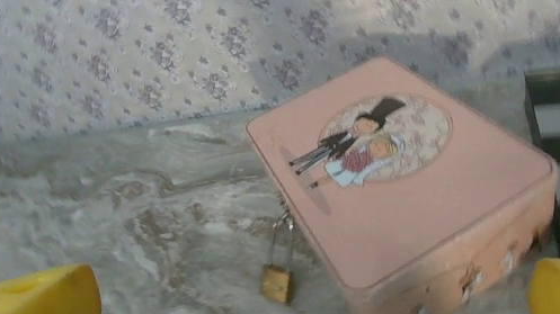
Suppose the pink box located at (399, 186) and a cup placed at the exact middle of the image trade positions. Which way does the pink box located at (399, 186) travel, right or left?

left

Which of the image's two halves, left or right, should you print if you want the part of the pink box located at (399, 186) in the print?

right

